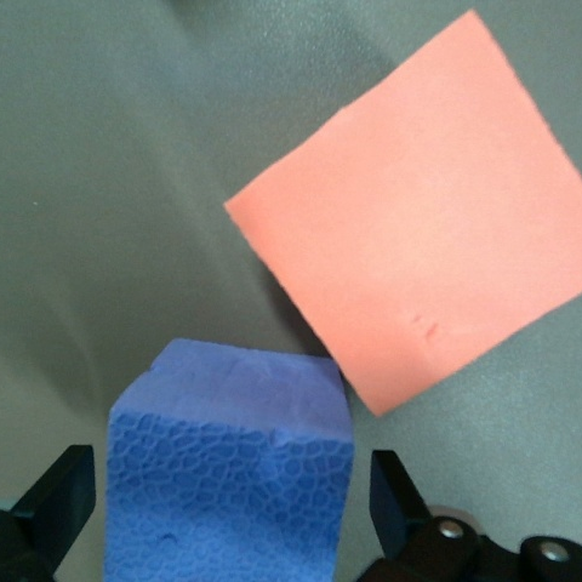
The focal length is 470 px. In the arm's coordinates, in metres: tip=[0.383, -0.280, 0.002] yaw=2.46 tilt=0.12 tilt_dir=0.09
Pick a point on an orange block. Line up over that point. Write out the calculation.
Orange block: at (433, 221)
Going straight down, the gripper lands at: (233, 473)
Offset right in the image ≈ 0.052 m
Offset up in the image ≈ 0.087 m
Image right, in the arm's axes = (cos(yaw), sin(yaw)) = (cos(2.46), sin(2.46)) = (-0.777, 0.630)
Image up, in the arm's axes = (-sin(yaw), cos(yaw)) = (-0.630, -0.777)
Move = offset right * image right + offset up * image up = 0.052 * (-0.777, 0.630) + 0.087 * (-0.630, -0.777) = (-0.095, -0.035) m
Goal = tip + move = (0.383, -0.280) + (-0.095, -0.035) = (0.288, -0.315) m
Distance to move = sqrt((-0.095)^2 + (-0.035)^2) = 0.101 m
Lined up before moving (within 0.02 m)? 0.101 >= 0.02, so no
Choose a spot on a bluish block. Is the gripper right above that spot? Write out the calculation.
Bluish block: at (230, 445)
Going straight down, the gripper lands at: (233, 473)
Offset right in the image ≈ 0.008 m
Offset up in the image ≈ 0.036 m
Image right, in the arm's axes = (cos(yaw), sin(yaw)) = (cos(2.46), sin(2.46)) = (-0.777, 0.630)
Image up, in the arm's axes = (-sin(yaw), cos(yaw)) = (-0.630, -0.777)
Move = offset right * image right + offset up * image up = 0.008 * (-0.777, 0.630) + 0.036 * (-0.630, -0.777) = (-0.029, -0.023) m
Goal = tip + move = (0.383, -0.280) + (-0.029, -0.023) = (0.354, -0.303) m
Distance to move = sqrt((-0.029)^2 + (-0.023)^2) = 0.037 m
Lined up (within 0.02 m)? 0.037 >= 0.02, so no
